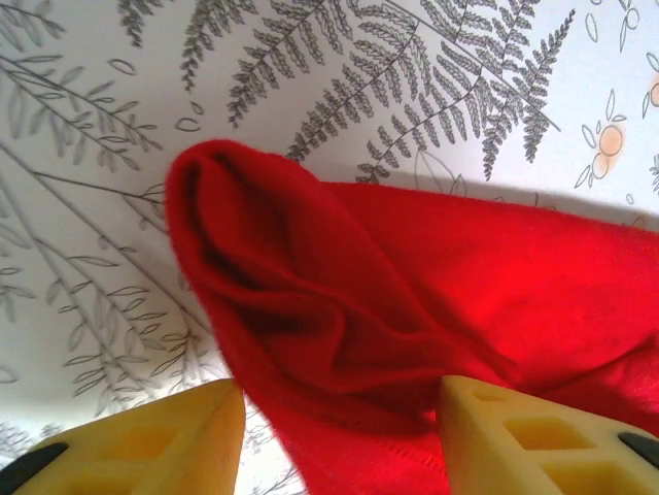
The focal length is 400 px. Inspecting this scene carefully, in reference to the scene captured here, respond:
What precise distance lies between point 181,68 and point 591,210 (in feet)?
0.494

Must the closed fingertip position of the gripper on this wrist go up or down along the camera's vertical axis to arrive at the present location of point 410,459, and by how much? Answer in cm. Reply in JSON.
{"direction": "down", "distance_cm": 2.2}

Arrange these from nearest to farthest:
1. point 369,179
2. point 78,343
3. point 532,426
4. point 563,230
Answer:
point 532,426 < point 78,343 < point 369,179 < point 563,230

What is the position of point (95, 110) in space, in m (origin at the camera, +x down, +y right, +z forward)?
(-0.029, -0.050, 0.084)

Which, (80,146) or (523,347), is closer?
(80,146)

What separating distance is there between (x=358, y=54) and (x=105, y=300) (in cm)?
8.7

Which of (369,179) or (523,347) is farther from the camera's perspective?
(523,347)

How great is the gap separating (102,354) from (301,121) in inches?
2.93

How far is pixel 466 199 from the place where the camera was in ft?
0.400

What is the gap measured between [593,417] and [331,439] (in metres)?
0.058

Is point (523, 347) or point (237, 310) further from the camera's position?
point (523, 347)

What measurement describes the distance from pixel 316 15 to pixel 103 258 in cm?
7.7

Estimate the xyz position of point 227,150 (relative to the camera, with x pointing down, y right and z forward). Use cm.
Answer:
(-2.2, -2.4, 9.0)

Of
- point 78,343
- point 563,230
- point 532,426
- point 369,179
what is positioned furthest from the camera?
point 563,230

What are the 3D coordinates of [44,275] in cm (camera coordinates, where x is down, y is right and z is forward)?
(0.6, -6.3, 8.7)

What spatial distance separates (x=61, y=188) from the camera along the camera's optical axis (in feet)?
0.277

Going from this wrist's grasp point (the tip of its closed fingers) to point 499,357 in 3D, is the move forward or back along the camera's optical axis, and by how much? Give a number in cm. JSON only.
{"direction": "forward", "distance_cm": 4.3}

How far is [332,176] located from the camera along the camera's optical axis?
10.8 centimetres

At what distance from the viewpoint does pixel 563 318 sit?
5.71 inches

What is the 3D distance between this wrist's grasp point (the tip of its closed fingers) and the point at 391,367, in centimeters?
1.6

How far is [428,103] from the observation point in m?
0.115

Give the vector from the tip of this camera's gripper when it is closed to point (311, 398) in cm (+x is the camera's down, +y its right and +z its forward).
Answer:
(0.1, -0.7, 0.1)

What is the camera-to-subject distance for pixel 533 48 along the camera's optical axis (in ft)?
0.413

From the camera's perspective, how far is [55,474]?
57 mm

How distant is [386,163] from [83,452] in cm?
9.3

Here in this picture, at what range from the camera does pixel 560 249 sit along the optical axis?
0.136m

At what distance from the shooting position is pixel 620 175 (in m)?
0.156
